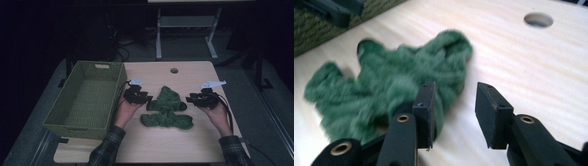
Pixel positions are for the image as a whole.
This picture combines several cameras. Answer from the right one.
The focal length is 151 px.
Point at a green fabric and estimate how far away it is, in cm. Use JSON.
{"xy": [398, 69], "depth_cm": 18.7}
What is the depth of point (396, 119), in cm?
6.8
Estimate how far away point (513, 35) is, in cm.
26.3
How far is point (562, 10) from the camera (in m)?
0.289
